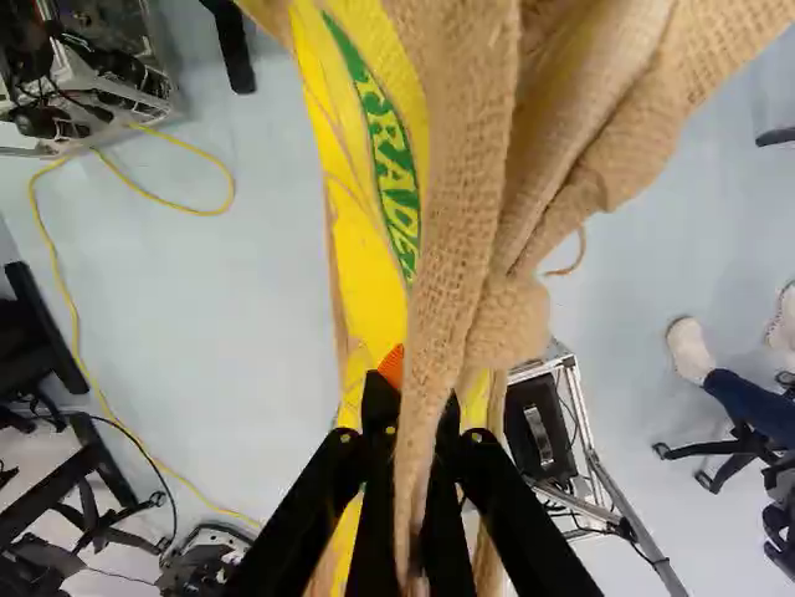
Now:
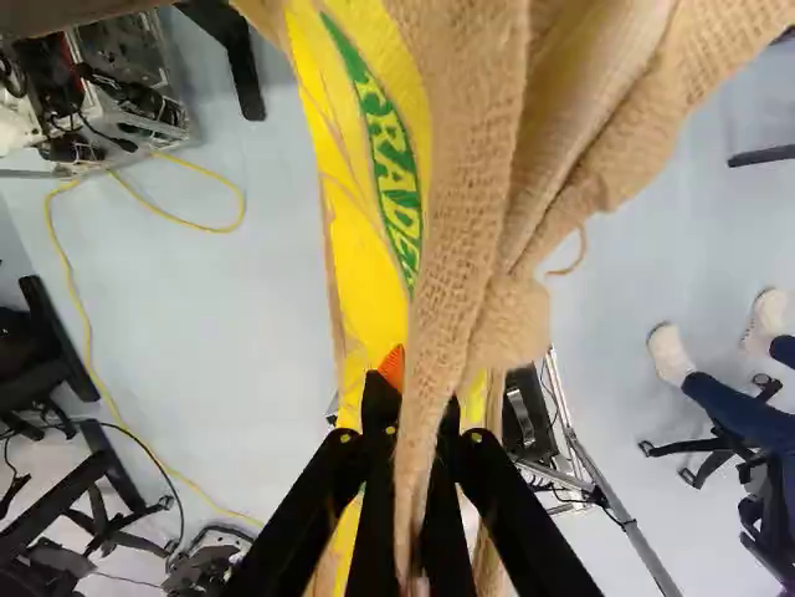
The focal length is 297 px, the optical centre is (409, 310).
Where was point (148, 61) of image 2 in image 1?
[130, 28]
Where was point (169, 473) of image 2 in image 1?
[161, 469]
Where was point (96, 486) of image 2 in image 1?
[86, 481]
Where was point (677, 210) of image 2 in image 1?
[701, 193]
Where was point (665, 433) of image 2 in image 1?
[682, 434]
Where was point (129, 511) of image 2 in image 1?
[121, 507]
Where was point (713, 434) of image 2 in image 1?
[733, 436]
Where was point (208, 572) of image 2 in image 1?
[200, 571]
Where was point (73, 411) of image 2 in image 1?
[63, 403]
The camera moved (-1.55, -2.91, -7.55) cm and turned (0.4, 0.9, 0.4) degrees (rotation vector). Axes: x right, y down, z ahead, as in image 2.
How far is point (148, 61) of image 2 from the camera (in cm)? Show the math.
Match in image 1: (130, 28)
Lens distortion: too large to triangulate
Depth by eye ≈ 80.7 cm
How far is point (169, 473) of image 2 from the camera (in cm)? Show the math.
Match in image 1: (161, 469)
Lens distortion: small
Corrected for the turn = (161, 469) rotated by (-0.4, -0.9, -0.4) degrees = (153, 476)
Shift in x = 153 - 169 = -16 px
Pixels from centre = 153 - 409 = -256 px
Depth = (focal length · move right - pixels from centre · move ahead) / shift = (297 · (-1.55) - (-256) · (-7.55)) / (-16) = (-460.35 - 1932.8) / (-16) = -2393.15 / (-16) = 149.6 cm
